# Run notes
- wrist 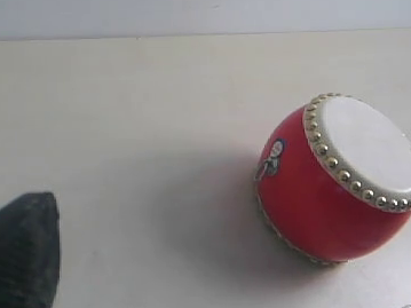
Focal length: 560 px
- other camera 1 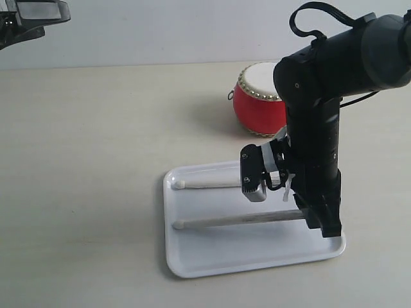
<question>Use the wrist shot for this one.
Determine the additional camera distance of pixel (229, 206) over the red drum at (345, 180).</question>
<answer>0.07m.</answer>
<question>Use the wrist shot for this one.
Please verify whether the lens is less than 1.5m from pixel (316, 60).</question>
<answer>Yes.</answer>
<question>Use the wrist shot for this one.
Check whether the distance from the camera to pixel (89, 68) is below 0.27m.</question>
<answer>No.</answer>
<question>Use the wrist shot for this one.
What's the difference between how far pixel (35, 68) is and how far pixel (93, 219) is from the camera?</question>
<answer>0.07m.</answer>
